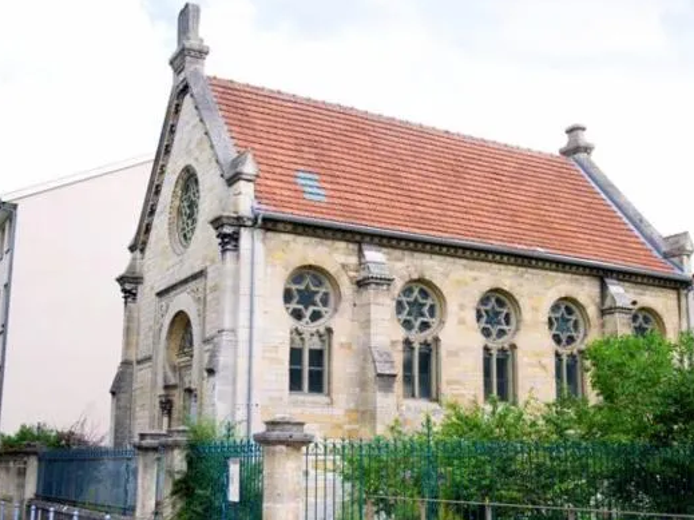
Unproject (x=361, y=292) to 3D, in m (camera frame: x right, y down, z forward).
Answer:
(0.33, 0.73, 21.66)

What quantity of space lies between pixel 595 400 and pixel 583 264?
142 inches

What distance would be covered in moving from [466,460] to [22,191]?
21.9 m

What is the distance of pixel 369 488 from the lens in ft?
48.7

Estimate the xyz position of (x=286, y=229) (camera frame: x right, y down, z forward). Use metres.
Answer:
(-1.32, -0.68, 21.12)

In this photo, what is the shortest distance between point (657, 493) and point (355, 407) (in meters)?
7.06

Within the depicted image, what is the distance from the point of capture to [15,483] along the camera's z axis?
26.2 m

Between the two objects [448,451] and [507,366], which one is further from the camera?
[507,366]

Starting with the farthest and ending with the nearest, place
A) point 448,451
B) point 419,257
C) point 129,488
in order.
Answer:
point 419,257 > point 129,488 > point 448,451

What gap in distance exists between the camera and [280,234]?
21075 mm

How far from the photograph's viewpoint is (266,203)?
2107 centimetres

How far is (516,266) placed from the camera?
24518mm

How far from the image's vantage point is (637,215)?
29.4m

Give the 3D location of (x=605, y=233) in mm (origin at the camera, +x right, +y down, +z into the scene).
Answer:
(7533, -781, 27891)

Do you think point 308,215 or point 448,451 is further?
point 308,215

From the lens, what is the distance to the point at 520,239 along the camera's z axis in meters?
25.1

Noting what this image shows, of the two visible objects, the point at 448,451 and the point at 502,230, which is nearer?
the point at 448,451

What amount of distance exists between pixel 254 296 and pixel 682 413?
29.1ft

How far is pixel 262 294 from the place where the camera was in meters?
20.6

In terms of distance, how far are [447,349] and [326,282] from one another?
3.48m

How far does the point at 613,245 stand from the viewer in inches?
1077

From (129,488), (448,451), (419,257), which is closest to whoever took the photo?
(448,451)

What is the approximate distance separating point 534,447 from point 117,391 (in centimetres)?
1352
